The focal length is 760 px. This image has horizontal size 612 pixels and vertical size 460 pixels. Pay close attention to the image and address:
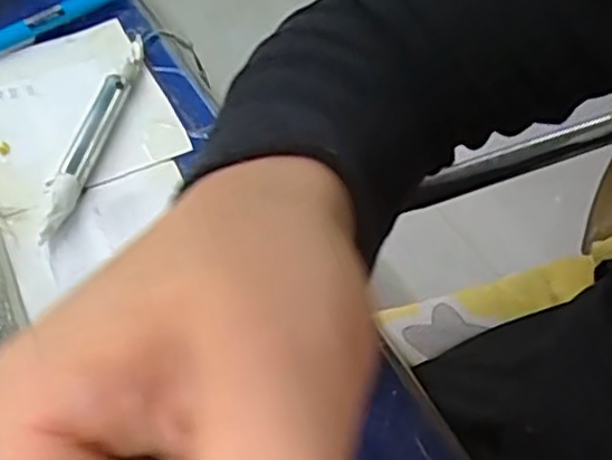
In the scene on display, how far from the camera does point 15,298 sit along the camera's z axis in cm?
34.0

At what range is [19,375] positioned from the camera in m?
0.119

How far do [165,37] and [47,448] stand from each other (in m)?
0.402

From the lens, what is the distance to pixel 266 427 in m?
0.105

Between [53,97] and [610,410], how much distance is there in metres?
0.363

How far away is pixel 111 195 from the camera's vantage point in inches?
15.56

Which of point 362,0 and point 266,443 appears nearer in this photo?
point 266,443

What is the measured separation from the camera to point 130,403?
11.9 cm

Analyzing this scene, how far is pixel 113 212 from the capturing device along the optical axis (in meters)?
0.390

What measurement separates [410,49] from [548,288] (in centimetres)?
43.9

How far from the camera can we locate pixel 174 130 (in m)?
0.423

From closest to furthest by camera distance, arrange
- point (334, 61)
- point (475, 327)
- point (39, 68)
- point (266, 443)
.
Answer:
point (266, 443) → point (334, 61) → point (39, 68) → point (475, 327)

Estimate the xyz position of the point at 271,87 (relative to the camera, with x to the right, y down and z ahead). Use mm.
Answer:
(-12, -48, 258)

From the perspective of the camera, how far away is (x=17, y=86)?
0.446 metres

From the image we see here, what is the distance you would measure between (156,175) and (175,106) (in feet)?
0.165

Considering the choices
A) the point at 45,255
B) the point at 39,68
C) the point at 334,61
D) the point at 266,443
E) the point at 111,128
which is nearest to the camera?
the point at 266,443

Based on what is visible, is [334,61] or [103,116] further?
[103,116]

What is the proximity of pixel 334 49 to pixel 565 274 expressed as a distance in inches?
18.71

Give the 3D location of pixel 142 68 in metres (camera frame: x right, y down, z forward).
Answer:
(-0.097, -0.095, 0.449)

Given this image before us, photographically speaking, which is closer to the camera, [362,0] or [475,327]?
[362,0]

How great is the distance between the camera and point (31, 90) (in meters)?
0.448

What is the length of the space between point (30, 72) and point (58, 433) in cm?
38.5

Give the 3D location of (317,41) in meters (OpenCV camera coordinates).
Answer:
(0.004, -0.070, 0.284)
